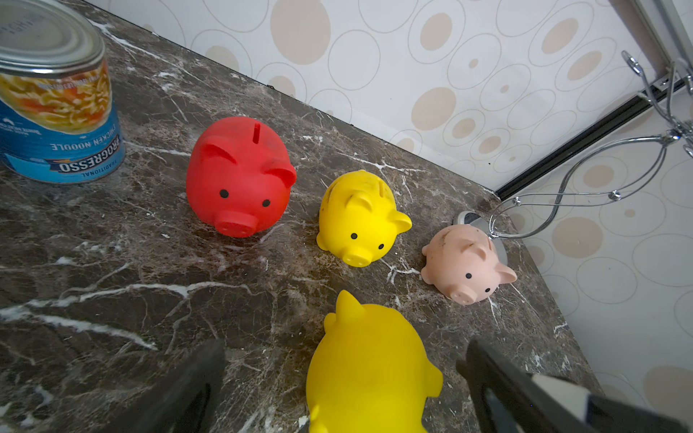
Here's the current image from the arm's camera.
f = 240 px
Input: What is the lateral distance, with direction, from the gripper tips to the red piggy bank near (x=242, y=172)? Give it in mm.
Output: Left by 89 mm
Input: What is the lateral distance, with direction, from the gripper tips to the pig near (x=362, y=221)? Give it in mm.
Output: Right by 21 mm
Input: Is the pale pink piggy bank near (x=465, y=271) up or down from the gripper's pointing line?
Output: Down
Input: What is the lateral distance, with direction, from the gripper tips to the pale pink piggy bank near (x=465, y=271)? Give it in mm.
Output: Right by 171 mm
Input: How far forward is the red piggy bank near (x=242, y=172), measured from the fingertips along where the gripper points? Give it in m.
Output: 0.144 m
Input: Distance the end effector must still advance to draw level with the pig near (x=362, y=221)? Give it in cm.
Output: 17.6 cm
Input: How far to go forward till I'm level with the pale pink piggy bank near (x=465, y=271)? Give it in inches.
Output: 8.2 in
